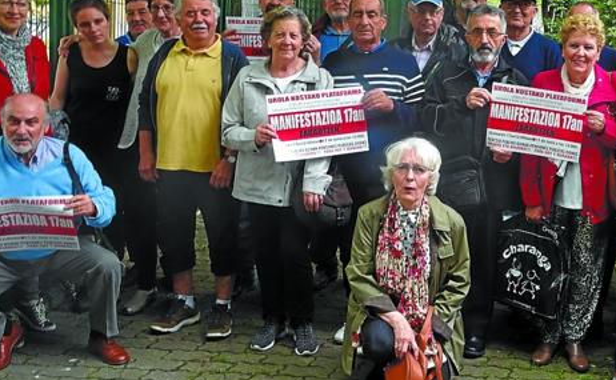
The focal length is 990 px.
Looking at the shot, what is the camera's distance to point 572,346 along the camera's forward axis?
612 cm

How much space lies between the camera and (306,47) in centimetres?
620

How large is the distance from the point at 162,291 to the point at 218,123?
1.72 metres

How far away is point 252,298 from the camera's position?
298 inches

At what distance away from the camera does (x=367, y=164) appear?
247 inches

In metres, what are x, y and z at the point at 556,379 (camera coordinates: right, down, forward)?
(1.49, 1.13, 5.89)

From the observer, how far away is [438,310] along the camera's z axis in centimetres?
541

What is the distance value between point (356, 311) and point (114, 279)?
1548mm

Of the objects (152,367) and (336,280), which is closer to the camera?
(152,367)

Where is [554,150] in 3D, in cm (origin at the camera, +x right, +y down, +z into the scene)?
(143, -23, 571)

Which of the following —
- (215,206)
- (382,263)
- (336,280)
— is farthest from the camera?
(336,280)

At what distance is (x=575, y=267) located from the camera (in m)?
6.00

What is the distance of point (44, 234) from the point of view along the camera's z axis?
19.0 feet

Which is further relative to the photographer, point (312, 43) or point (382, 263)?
point (312, 43)

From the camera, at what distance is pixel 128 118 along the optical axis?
22.7 ft

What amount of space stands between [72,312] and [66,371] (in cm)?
117

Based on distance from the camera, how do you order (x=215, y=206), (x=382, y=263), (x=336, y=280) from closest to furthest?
(x=382, y=263) < (x=215, y=206) < (x=336, y=280)

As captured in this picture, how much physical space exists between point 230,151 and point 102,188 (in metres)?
0.83

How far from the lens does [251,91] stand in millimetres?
6070

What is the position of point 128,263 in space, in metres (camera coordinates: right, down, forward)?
(-1.48, 0.61, 8.26)

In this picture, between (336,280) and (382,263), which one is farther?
(336,280)

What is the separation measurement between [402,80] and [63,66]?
2365 mm

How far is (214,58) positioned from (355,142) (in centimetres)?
109
